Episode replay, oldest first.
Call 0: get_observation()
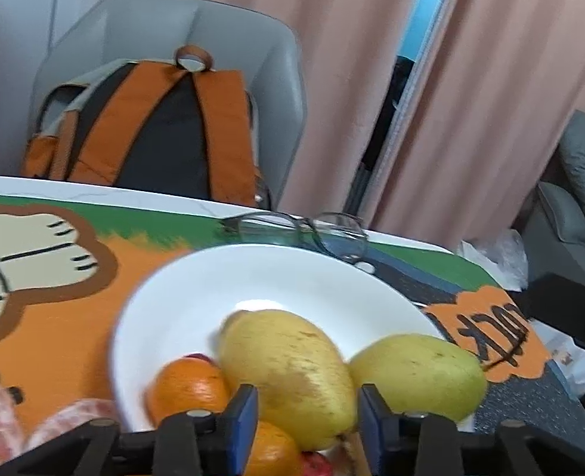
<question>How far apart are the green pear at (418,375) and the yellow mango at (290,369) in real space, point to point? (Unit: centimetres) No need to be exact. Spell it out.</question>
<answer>seven centimetres</answer>
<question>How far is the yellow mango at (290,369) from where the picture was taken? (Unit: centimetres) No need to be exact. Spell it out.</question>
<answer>nineteen centimetres</answer>
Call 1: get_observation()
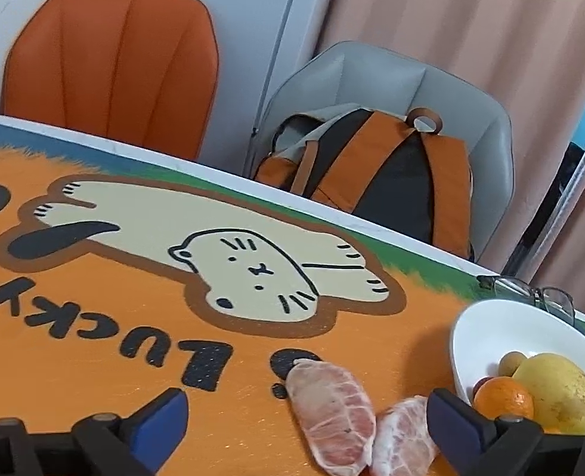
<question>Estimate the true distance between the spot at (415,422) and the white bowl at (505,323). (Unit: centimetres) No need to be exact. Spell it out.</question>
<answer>fifteen centimetres</answer>
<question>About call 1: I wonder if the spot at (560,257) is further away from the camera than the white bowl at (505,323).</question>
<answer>yes</answer>
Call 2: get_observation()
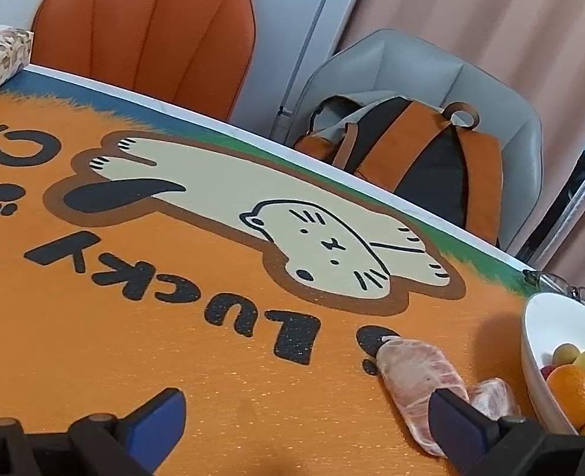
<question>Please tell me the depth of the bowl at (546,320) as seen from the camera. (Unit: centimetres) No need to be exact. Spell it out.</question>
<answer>thirty-two centimetres</answer>
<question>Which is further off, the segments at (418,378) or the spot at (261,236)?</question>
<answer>the spot at (261,236)</answer>
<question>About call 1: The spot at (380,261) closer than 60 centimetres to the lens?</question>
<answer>yes</answer>
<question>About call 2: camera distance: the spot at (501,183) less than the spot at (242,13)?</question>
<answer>yes</answer>
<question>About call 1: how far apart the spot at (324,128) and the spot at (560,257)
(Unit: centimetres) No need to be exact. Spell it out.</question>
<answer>one hundred twenty-nine centimetres</answer>
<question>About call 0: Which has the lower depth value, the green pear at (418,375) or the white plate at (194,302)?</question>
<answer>the green pear</answer>
